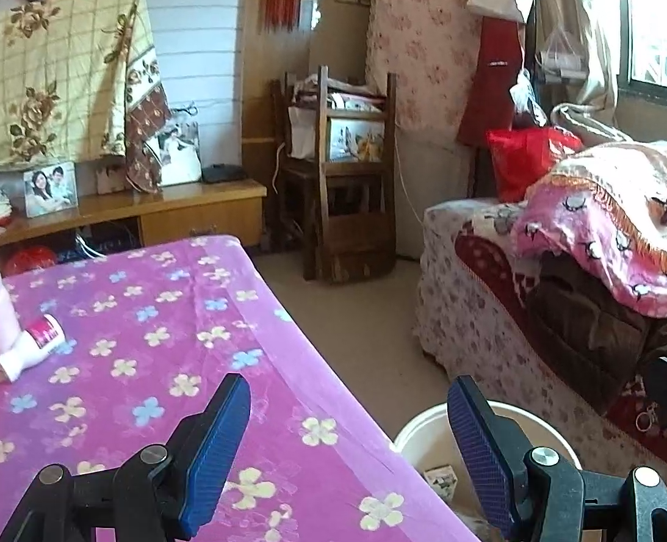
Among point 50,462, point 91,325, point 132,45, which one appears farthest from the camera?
point 132,45

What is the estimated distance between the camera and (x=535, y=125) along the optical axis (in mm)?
1145

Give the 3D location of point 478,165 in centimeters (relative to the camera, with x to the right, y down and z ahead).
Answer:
(66.4, -49.3, 160.1)

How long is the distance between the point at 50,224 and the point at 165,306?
3.358 ft

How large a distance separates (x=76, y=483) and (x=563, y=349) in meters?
0.719

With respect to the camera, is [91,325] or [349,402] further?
[91,325]

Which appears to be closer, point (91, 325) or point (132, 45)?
point (91, 325)

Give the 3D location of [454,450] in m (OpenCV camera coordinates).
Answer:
(0.188, 0.278, 0.517)

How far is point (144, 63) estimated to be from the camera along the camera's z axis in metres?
1.227

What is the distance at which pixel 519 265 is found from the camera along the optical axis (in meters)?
0.734

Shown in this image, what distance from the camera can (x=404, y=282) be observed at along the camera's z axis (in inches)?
65.16

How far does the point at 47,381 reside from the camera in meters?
0.364

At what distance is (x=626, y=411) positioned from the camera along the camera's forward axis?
0.475 m

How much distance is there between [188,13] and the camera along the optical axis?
53.44 inches

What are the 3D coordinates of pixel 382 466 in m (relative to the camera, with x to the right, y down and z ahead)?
(0.044, 0.177, 0.307)

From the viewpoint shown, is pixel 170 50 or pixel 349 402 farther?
pixel 170 50

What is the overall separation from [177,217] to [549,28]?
1.760m

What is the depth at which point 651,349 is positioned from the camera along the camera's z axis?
1.564ft

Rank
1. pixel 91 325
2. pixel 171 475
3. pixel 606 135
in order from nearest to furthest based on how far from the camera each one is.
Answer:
1. pixel 171 475
2. pixel 91 325
3. pixel 606 135

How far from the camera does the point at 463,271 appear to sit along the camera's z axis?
2.967 feet

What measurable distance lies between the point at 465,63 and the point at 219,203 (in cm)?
125.2

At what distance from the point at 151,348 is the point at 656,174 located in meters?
1.205

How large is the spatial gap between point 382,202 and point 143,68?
1205 mm
